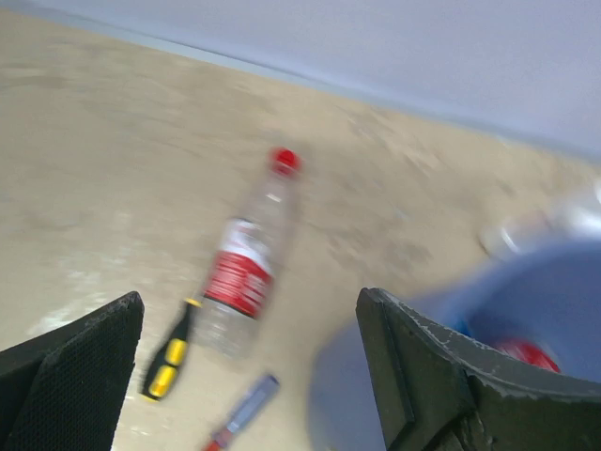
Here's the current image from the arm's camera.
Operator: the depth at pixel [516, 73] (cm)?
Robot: 48.9 centimetres
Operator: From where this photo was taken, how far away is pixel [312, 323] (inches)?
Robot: 17.6 inches
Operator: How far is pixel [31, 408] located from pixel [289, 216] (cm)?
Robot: 40.6 centimetres
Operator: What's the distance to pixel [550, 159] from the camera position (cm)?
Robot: 57.6 centimetres
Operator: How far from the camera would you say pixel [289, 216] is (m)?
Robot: 0.474 metres
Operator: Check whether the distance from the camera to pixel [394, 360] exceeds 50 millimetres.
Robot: yep
